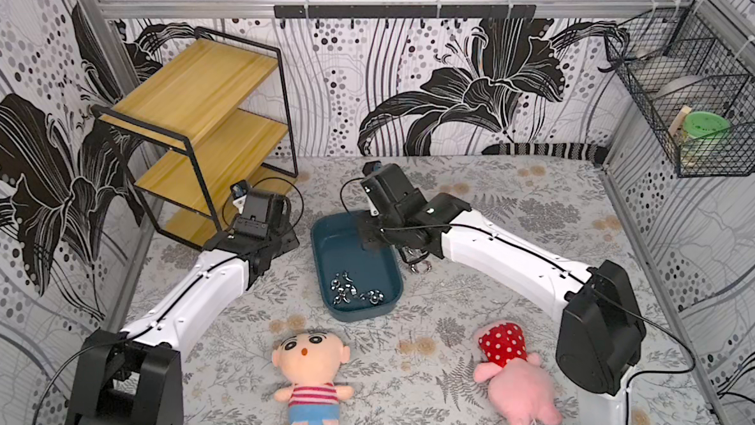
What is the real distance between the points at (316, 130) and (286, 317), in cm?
49.4
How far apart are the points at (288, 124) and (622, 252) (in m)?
0.81
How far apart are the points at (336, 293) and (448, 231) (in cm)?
43.3
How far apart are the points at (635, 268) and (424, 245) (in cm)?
64.9
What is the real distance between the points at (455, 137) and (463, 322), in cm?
50.6
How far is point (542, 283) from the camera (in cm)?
52.8
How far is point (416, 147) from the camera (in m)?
1.25
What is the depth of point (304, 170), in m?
1.20
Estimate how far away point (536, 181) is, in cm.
118.5
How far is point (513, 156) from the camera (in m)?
1.25
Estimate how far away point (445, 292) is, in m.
0.99
